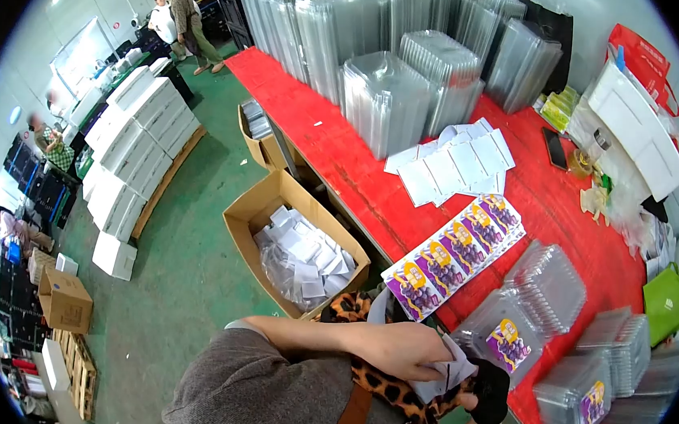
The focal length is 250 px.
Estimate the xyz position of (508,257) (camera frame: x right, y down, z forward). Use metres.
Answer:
(0.387, 0.102, 0.464)

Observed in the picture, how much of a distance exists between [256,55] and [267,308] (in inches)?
55.14

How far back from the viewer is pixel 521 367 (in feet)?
1.03

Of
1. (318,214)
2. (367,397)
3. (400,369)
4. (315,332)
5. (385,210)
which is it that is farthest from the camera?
(318,214)

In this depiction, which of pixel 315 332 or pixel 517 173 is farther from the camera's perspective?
pixel 517 173

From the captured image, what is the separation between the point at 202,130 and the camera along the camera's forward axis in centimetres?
209.3

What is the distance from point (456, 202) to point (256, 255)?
96.8 cm

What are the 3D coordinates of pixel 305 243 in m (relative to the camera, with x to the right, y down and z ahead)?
(-0.183, 0.172, 1.338)

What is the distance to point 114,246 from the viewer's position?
142.2 centimetres

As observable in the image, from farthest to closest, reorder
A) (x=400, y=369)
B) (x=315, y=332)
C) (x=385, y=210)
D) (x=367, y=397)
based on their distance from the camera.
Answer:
(x=385, y=210) → (x=315, y=332) → (x=400, y=369) → (x=367, y=397)

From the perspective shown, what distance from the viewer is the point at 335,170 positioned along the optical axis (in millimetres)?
585

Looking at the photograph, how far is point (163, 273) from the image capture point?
151.4cm

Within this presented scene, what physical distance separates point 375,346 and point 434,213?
349 millimetres

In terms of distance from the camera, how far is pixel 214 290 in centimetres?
143.3

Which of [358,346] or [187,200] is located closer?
[358,346]

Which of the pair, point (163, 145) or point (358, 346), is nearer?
point (358, 346)

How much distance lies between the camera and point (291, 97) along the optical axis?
73.6 centimetres

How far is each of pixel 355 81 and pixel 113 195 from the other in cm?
202.3

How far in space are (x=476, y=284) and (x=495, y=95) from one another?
630 mm

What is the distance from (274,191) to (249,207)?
7.32 inches

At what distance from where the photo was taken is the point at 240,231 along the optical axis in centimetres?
117.4

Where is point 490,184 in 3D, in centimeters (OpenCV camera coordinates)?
(37.1, -6.9, 52.4)

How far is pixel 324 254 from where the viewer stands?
1.31 meters
